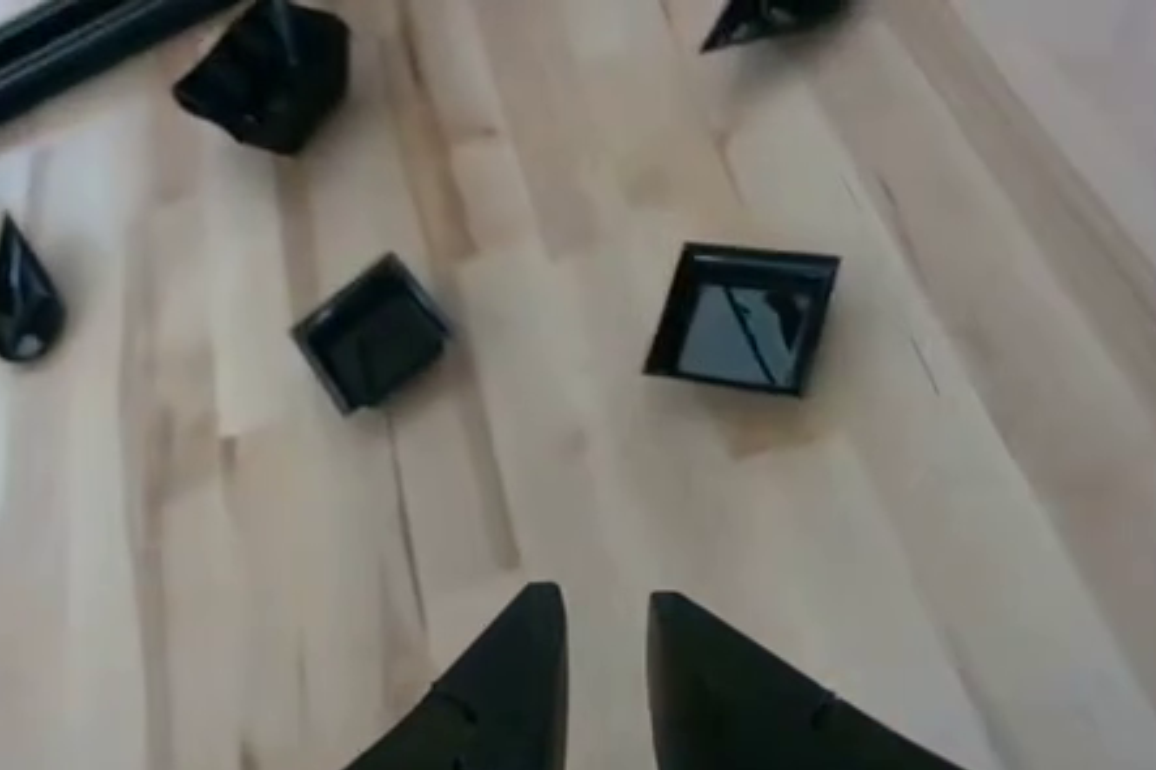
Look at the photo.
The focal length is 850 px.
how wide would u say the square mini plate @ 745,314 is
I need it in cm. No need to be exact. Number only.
6
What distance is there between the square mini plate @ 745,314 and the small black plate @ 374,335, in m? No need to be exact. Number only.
0.16
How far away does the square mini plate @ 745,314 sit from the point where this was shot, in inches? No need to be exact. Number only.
13
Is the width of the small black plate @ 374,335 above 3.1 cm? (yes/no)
yes
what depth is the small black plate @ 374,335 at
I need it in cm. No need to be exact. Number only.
38
